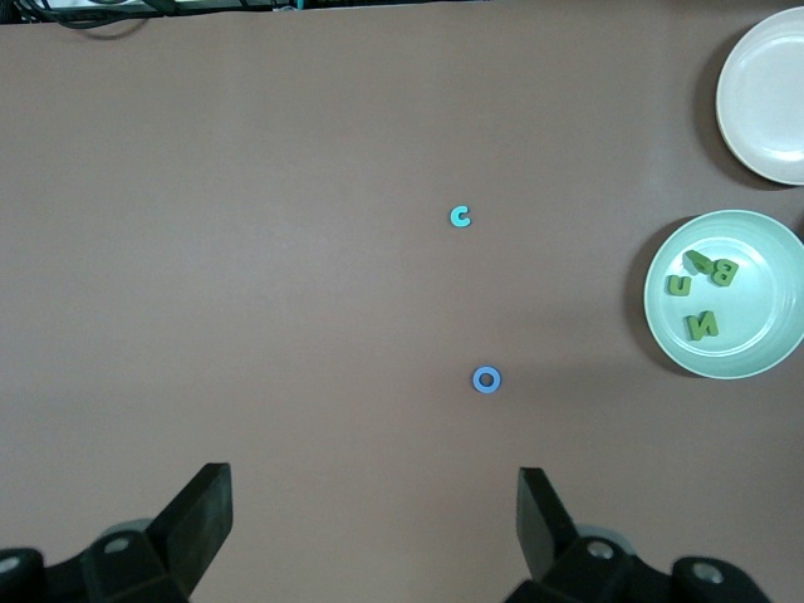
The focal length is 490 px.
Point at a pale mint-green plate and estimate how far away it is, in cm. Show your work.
Location: (758, 310)
Endpoints: (724, 211), (724, 378)
Apparent size = 378 - 211 = 167 px
Real size: about 19.8 cm
Depth = focal length * real size / apparent size = 490 * 19.8 / 167 = 58.1 cm
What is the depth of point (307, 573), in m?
0.625
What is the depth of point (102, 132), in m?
0.604
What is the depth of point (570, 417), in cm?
60.4
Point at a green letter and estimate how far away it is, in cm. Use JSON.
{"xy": [705, 325], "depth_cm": 58.2}
